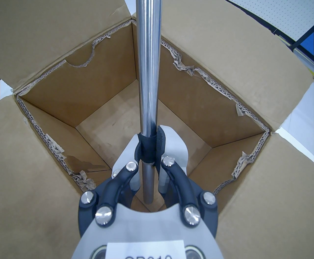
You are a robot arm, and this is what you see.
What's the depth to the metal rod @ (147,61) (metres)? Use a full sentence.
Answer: The camera is separated from the metal rod @ (147,61) by 0.081 metres.
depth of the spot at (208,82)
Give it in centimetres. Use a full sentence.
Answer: From where the picture was taken, the spot at (208,82) is about 17.9 centimetres away.
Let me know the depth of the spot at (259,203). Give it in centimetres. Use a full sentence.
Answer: The depth of the spot at (259,203) is 13.5 centimetres.
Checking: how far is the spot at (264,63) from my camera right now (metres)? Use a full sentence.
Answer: The distance from the camera to the spot at (264,63) is 0.170 metres.
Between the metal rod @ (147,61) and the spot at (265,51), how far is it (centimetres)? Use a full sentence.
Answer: Measured in 3D, the distance from the spot at (265,51) to the metal rod @ (147,61) is 22.1 centimetres.
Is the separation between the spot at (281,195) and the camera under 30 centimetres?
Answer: Yes.
